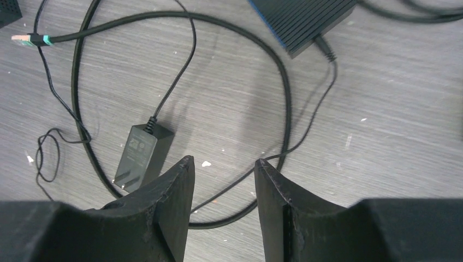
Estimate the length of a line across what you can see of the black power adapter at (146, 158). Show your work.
True size ≈ 4.6 cm
Endpoints: (124, 150), (162, 164)
Size in pixels = sqrt((162 - 124)^2 + (164 - 150)^2) = 40 px
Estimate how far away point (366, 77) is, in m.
0.220
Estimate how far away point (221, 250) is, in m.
0.288
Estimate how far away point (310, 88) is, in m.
0.234
